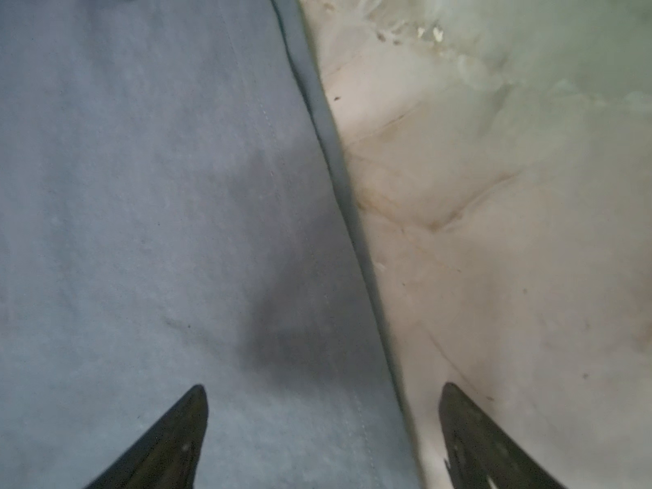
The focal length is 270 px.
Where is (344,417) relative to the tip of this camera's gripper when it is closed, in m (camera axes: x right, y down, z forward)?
(0.009, 0.013, 0.011)

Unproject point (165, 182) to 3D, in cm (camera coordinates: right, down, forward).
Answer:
(-6.8, -2.5, 11.6)

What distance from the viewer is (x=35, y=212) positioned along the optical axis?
0.131 m

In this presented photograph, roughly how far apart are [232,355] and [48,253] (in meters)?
0.102

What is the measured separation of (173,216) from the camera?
0.380 feet

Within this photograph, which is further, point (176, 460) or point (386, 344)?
point (386, 344)

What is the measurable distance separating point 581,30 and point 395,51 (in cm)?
5.6

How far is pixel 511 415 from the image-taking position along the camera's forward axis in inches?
3.70

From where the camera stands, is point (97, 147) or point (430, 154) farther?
point (97, 147)

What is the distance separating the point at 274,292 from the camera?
11.0cm

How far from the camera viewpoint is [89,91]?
0.123 m

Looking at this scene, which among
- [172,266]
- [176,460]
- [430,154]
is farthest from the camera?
[172,266]

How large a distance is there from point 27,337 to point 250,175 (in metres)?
0.137

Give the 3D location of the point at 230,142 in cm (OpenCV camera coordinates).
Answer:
(-3.9, -3.9, 11.0)

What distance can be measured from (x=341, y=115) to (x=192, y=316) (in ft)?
0.320

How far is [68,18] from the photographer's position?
12.4 centimetres

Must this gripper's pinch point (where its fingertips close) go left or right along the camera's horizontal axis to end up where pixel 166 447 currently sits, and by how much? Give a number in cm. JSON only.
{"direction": "left", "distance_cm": 3.9}

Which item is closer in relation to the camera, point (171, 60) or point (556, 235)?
point (556, 235)

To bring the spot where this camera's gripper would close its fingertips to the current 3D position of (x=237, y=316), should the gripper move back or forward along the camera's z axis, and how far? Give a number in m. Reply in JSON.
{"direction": "forward", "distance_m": 0.018}

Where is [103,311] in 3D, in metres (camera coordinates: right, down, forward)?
(-0.101, 0.028, 0.124)

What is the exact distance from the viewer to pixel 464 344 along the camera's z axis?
0.096 meters

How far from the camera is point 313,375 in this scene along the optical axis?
108mm

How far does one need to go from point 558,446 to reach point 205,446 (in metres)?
0.132

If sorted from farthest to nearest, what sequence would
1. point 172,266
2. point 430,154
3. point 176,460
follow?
1. point 172,266
2. point 430,154
3. point 176,460

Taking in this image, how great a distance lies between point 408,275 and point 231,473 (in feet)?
0.355

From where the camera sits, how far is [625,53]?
84 millimetres

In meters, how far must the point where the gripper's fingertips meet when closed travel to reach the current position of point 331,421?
0.020
